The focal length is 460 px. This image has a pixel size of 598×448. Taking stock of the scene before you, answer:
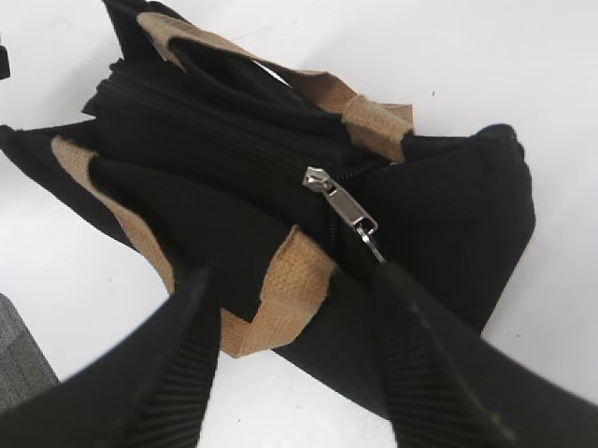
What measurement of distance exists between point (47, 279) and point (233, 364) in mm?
205

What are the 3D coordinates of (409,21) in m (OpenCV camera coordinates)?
(0.088, -0.151, 0.375)

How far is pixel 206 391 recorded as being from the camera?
106 millimetres

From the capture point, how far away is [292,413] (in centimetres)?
32.2

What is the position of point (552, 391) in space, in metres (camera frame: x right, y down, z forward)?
(0.037, 0.027, 0.068)

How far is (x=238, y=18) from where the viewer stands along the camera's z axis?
0.433 meters

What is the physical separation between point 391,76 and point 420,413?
1.056 ft

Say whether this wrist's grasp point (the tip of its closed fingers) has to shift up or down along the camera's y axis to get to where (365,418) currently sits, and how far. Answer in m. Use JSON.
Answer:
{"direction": "down", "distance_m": 0.115}

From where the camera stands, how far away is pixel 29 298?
0.424 m

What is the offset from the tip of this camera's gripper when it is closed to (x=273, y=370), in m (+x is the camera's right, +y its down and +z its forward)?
(-0.019, 0.093, 0.214)

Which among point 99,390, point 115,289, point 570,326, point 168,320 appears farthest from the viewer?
point 115,289

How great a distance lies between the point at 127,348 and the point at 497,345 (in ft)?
0.893

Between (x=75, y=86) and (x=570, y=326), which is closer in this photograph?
(x=570, y=326)

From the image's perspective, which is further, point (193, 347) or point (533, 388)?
point (193, 347)

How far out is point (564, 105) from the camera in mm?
321

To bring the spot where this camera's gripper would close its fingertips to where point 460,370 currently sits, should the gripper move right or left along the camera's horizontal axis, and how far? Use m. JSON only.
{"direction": "right", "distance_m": 0.027}

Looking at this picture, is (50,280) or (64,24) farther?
(64,24)

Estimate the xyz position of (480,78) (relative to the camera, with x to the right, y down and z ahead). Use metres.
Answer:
(0.134, -0.096, 0.344)

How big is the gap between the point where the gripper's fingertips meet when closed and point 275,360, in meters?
0.233

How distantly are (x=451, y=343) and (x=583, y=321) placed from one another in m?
0.252

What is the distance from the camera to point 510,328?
294mm

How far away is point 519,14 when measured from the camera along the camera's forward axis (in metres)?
0.347

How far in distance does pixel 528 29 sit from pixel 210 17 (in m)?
0.280

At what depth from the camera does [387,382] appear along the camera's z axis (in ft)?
0.349

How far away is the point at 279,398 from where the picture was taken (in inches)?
12.89

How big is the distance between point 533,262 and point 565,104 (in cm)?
11.4

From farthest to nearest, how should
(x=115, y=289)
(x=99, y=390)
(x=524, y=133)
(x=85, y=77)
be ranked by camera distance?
(x=85, y=77) > (x=115, y=289) > (x=524, y=133) > (x=99, y=390)
